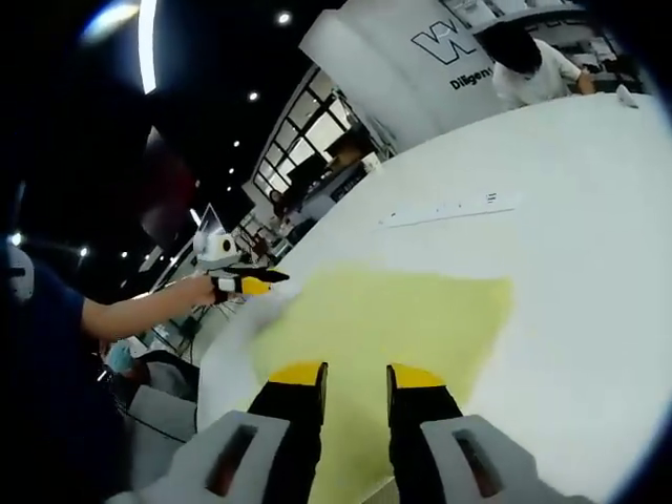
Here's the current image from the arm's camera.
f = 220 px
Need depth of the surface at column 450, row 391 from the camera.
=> 13.1 cm
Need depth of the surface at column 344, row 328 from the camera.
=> 26.3 cm
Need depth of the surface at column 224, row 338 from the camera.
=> 46.8 cm
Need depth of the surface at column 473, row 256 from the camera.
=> 22.2 cm
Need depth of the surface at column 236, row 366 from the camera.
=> 33.1 cm
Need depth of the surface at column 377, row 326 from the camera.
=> 23.4 cm
